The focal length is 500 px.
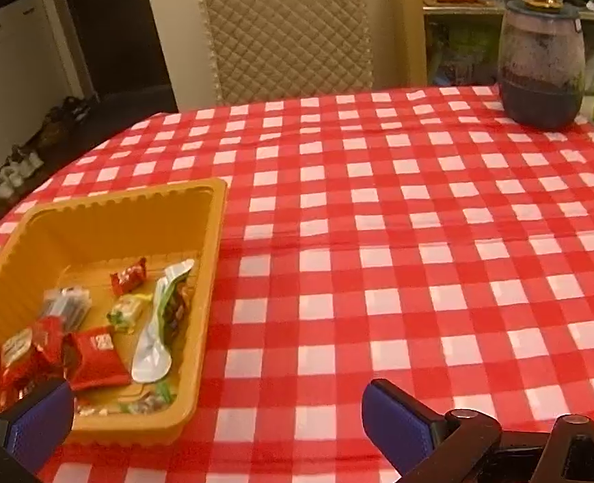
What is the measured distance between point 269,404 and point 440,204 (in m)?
0.288

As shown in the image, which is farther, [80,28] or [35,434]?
[80,28]

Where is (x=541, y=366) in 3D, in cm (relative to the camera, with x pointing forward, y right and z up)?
(34.8, 18.8, -9.1)

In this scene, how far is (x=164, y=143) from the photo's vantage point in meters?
0.734

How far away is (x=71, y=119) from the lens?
294.3cm

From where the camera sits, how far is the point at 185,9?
1.471 m

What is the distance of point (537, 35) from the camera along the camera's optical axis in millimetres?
579

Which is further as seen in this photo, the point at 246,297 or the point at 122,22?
the point at 122,22

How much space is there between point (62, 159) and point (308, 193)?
2.456 meters

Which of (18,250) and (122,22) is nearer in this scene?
(18,250)

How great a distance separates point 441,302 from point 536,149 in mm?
316

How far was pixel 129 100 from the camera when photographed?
3220 mm

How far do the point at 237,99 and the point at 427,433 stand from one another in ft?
4.464

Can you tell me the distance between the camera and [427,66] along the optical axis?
1.204m

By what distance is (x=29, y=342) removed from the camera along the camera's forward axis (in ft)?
1.153

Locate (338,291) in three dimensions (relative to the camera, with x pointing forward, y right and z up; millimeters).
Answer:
(438, 36, -43)

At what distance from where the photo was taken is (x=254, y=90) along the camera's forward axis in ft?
4.473

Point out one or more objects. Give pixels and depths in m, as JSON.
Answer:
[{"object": "silver pouch", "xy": [155, 337], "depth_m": 0.398}, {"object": "dark jar", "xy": [541, 63], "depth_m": 0.589}, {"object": "small yellow-green candy", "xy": [128, 311], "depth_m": 0.424}, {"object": "red checked tablecloth", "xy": [425, 269], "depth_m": 0.449}, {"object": "orange tray", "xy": [111, 204], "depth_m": 0.484}]
